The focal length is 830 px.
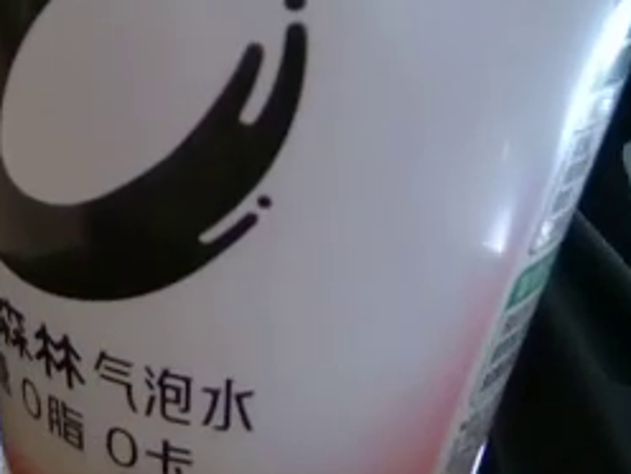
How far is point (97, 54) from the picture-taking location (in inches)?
2.38

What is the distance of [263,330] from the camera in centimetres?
7.0

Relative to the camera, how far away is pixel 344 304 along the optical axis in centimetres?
6.9

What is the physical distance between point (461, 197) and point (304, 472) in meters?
0.03

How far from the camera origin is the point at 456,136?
64 millimetres

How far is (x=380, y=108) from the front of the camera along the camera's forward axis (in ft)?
0.20

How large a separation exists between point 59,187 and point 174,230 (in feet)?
0.03

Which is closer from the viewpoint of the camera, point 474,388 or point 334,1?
point 334,1

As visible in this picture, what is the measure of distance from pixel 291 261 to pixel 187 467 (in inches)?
0.94

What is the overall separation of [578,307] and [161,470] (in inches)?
1.87

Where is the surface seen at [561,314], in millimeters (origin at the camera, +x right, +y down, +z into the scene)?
(25, 8, 94)

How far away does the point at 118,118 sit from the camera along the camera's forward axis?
0.06 meters

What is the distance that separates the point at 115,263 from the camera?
67 mm

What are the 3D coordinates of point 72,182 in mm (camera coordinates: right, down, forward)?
(-19, -4, 65)

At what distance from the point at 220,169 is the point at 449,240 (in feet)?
0.06

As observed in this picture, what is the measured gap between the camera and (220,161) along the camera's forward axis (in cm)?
6.2

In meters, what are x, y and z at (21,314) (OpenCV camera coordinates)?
(-0.027, 0.007, 0.074)

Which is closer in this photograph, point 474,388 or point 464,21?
point 464,21

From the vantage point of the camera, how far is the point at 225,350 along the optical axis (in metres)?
0.07
